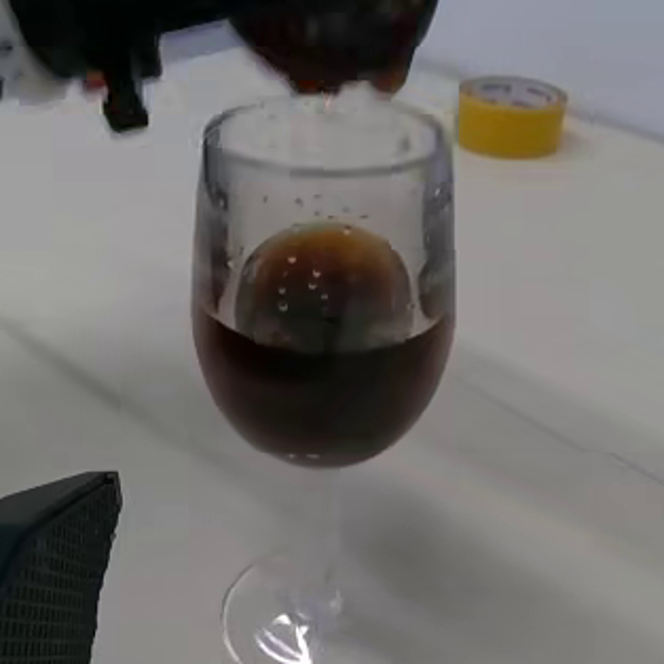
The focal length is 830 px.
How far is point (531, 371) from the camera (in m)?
0.43
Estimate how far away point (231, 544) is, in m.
0.33
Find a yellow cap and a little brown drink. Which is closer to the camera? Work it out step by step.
Yellow cap: at (508, 113), depth ≈ 64.8 cm
Little brown drink: at (326, 366), depth ≈ 20.3 cm
Depths: 20.3 < 64.8
Closer to the camera: little brown drink
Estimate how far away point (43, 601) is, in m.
0.08
